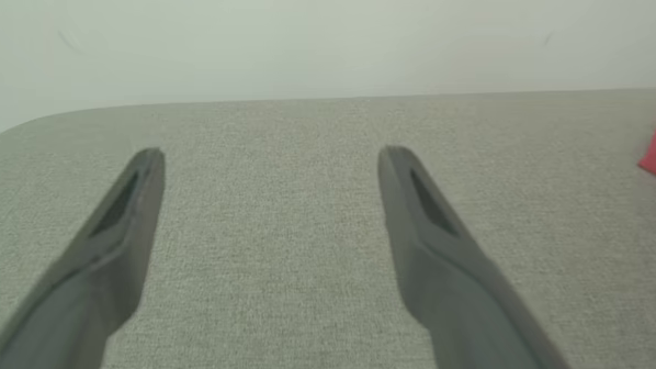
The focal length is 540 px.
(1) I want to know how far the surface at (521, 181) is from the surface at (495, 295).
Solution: Roughly 303mm.
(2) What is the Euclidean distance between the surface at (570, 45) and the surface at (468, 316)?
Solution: My estimate is 677mm.
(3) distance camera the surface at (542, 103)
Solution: 483mm from the camera.
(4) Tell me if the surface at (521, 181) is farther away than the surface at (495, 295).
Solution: Yes.
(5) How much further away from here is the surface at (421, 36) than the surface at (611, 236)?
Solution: Roughly 330mm farther from the camera.
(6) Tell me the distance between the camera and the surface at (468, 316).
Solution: 80mm, roughly.
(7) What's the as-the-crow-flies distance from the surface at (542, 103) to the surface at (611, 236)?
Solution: I'd say 193mm.
